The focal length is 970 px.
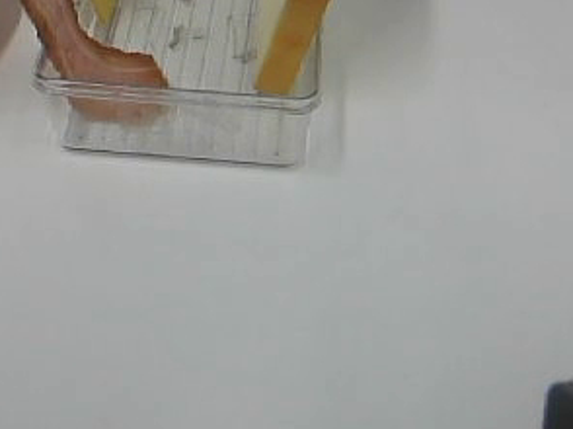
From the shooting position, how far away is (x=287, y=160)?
0.479 m

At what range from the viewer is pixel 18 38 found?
1.741ft

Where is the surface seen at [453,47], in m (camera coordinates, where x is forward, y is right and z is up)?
(0.546, 0.091, 0.092)

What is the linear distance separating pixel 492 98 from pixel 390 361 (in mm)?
176

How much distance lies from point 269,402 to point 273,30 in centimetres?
18.3

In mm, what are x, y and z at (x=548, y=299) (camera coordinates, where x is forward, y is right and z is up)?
(440, 115, -37)

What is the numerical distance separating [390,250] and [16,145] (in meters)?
0.192

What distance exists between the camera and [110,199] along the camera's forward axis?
1.513 feet

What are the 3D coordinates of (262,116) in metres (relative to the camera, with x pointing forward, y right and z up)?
(0.457, -0.012, 0.046)

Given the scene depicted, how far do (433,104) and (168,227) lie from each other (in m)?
0.159

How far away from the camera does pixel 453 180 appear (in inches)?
19.00

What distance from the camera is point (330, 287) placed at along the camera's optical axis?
436 mm

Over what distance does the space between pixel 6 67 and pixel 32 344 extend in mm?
178

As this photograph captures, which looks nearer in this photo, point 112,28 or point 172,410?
point 172,410

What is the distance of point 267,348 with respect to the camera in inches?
16.28

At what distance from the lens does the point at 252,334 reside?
417 mm

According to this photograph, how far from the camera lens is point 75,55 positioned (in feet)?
1.491

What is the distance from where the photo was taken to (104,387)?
15.62 inches

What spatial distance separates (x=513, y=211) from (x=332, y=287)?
0.099 m

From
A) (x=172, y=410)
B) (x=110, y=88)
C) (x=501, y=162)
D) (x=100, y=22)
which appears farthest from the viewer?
(x=100, y=22)

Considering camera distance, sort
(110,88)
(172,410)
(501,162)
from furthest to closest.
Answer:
(501,162)
(110,88)
(172,410)

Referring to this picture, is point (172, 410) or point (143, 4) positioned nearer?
point (172, 410)

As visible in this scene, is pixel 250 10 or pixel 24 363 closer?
pixel 24 363
